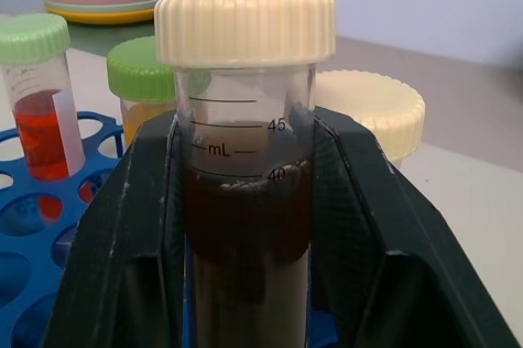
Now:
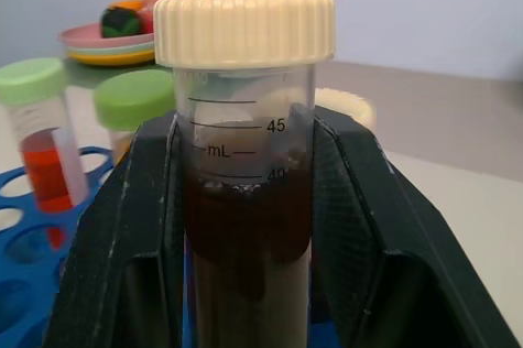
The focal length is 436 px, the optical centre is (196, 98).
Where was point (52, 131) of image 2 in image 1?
[52, 95]
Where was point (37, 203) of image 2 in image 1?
[31, 169]
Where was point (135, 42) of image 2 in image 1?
[123, 1]
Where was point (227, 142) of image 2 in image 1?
moved
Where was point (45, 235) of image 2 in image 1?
[40, 204]
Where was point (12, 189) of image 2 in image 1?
[3, 153]
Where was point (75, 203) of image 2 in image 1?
[72, 172]
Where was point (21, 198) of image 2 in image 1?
[12, 163]
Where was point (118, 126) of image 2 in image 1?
[131, 94]
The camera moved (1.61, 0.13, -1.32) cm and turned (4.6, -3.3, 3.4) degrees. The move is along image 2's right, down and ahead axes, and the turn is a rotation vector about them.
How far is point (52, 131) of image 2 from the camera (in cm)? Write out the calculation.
Match in image 1: (52, 95)
Lens distortion: small
Without the rotation = (52, 95) rotated by (-4.6, 3.3, -3.4) degrees = (80, 138)
Shift in x = 80 - 52 = 28 px
Pixels from centre = 80 - 196 = -116 px
Depth = (focal length * move right - pixels from centre * move ahead) / shift = (436 * 1.61 - (-116) * (-1.32)) / 28 = (701.96 - 153.12) / 28 = 548.84 / 28 = 19.6 cm
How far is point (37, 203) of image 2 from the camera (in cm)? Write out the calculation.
Match in image 1: (31, 169)
Lens distortion: small
Without the rotation = (31, 169) rotated by (-4.6, 3.3, -3.4) degrees = (62, 213)
Shift in x = 62 - 37 = 25 px
Pixels from centre = 62 - 196 = -134 px
Depth = (focal length * move right - pixels from centre * move ahead) / shift = (436 * 1.61 - (-134) * (-1.32)) / 25 = (701.96 - 176.88) / 25 = 525.08 / 25 = 21.0 cm
